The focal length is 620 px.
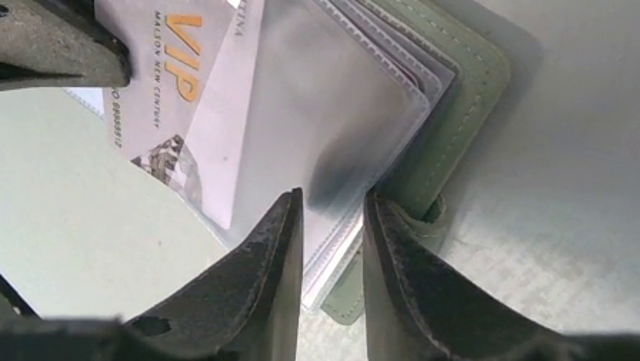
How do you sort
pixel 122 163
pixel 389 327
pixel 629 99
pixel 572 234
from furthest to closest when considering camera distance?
pixel 122 163 → pixel 572 234 → pixel 629 99 → pixel 389 327

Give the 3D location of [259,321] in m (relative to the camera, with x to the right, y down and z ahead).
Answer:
(-0.007, 0.017, 0.077)

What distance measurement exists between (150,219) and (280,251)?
14.3cm

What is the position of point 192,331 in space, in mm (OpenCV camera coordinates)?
(-15, 17, 73)

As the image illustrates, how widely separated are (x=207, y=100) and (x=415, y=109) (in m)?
0.060

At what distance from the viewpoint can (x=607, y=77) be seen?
0.109 meters

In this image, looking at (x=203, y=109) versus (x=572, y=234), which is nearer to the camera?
(x=572, y=234)

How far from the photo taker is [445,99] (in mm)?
126

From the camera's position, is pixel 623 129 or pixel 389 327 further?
pixel 623 129

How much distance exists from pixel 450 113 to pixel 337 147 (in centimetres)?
2.9

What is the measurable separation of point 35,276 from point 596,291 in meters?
0.301

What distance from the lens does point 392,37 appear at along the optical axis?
4.93 inches

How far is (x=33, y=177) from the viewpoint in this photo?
28.3cm

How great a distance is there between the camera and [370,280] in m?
0.130

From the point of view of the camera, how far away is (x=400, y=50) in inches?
4.93

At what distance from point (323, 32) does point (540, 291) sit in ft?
0.252

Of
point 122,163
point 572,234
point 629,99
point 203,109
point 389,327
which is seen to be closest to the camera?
point 389,327

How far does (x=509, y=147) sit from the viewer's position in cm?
12.8

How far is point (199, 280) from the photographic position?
9.4cm

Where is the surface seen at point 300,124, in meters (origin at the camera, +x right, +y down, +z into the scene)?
(-0.005, -0.013, 0.147)

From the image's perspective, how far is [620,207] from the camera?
0.120 m

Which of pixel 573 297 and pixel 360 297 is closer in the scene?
pixel 573 297

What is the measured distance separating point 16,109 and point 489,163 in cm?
21.1
